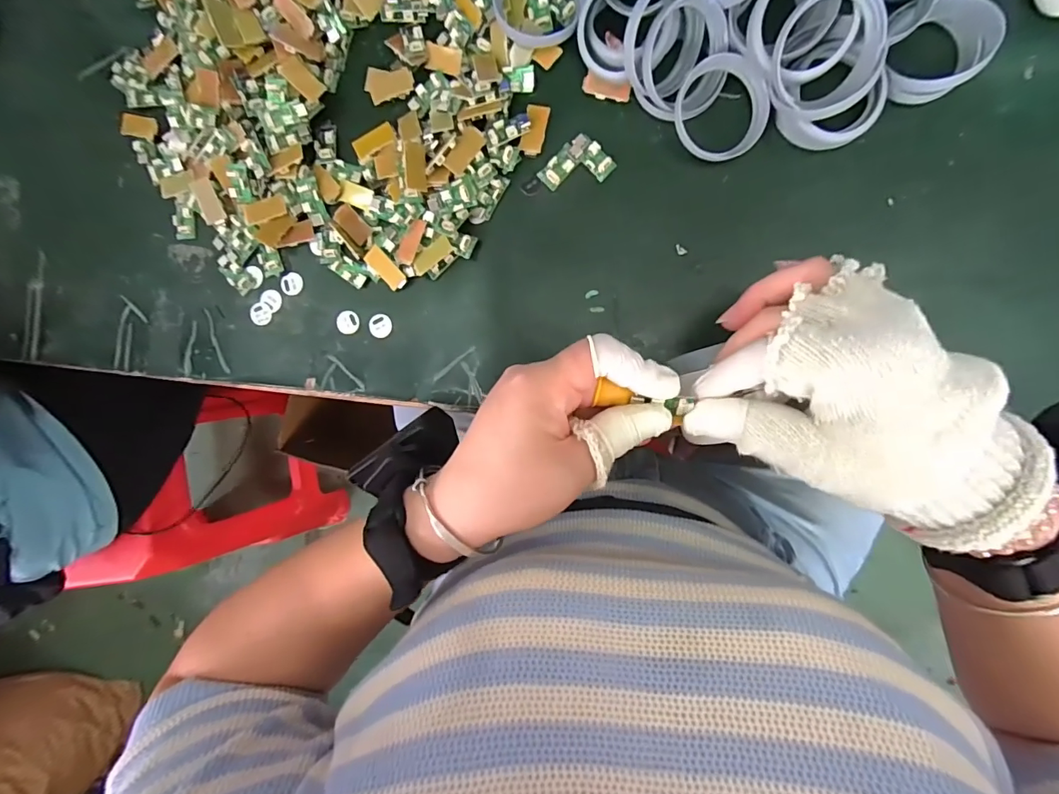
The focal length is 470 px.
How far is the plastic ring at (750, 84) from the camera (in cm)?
30.3
